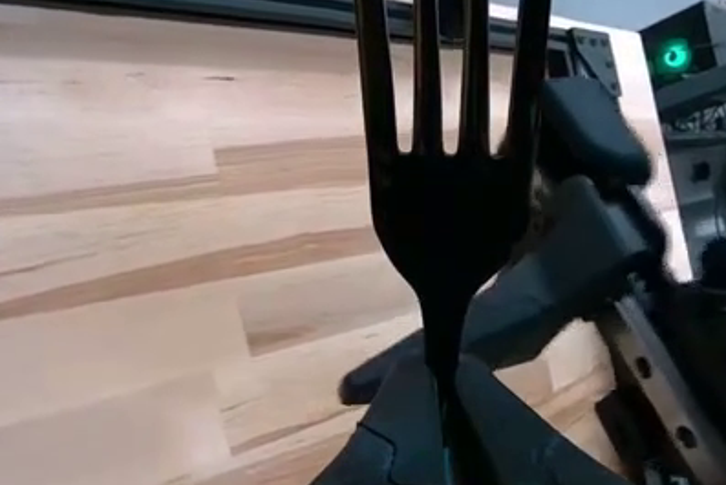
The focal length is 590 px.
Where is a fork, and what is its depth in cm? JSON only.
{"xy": [450, 198], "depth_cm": 9.3}
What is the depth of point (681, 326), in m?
0.154
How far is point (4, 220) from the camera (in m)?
0.255
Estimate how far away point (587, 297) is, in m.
0.155
